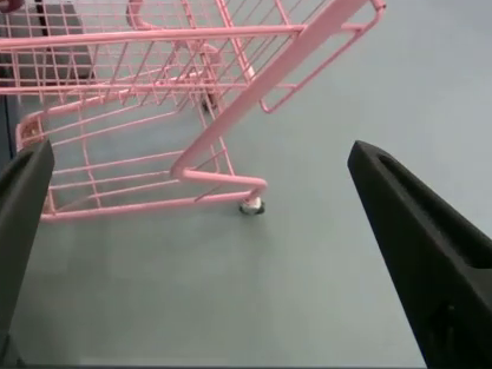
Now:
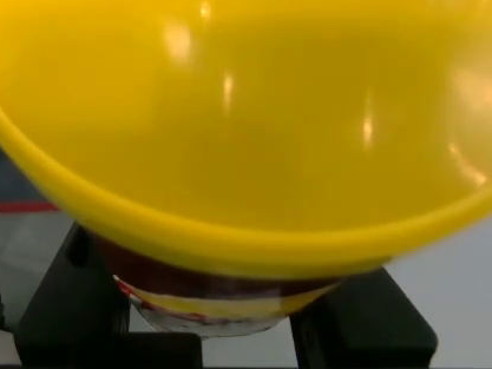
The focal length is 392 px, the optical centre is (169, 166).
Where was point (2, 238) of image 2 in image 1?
out of view
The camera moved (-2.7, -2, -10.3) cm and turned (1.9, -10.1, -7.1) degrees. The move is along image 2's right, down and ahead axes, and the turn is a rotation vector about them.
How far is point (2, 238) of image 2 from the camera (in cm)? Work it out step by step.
Same point in image 1: out of view, so can't triangulate
Estimated depth ~ 113.6 cm
